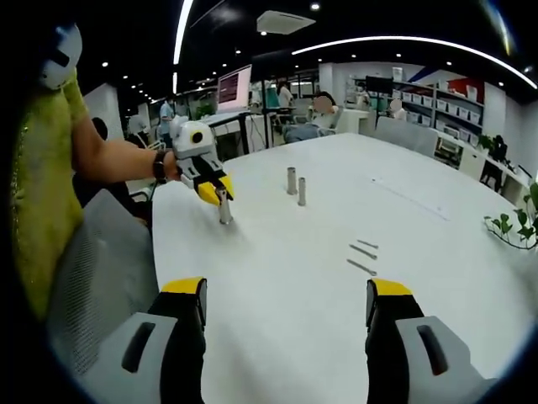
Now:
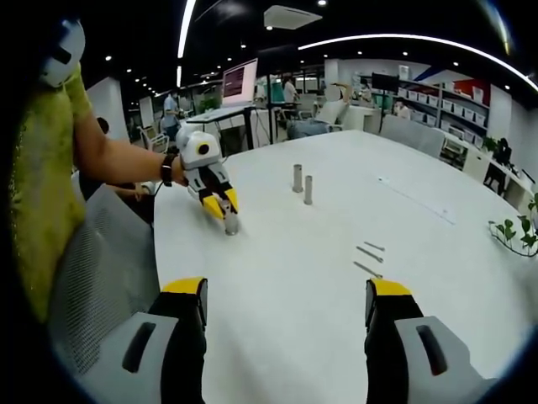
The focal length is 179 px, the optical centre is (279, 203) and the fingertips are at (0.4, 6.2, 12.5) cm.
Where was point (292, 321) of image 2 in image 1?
[288, 319]
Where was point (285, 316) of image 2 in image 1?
[282, 314]
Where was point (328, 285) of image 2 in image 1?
[322, 283]
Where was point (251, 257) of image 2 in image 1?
[248, 257]
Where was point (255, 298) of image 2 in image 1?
[252, 297]
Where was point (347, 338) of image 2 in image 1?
[345, 339]
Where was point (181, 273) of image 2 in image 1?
[181, 274]
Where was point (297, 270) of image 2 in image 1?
[292, 269]
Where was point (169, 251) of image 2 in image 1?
[168, 253]
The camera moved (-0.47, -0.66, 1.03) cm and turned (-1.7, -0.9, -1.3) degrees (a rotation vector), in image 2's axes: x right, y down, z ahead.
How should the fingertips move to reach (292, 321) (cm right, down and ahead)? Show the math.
In image 1: (288, 319)
Lens distortion: too large to triangulate
Depth by eye: about 18.2 cm
Right of the camera: about 1.6 cm
Down from the camera: about 14.2 cm
From the fingertips = (right, down, depth) - fingertips = (1.6, 14.2, 18.2) - (0.4, 6.2, 12.5) = (1.2, 8.0, 5.7) cm
Between the fingers? no
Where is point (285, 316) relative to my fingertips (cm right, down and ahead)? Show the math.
In image 1: (282, 314)
Lens distortion: too large to triangulate
Depth by eye: about 18.9 cm
Right of the camera: about 0.8 cm
Down from the camera: about 13.9 cm
From the fingertips = (right, down, depth) - fingertips = (0.8, 13.9, 18.9) - (0.4, 6.2, 12.5) = (0.4, 7.7, 6.4) cm
Between the fingers? no
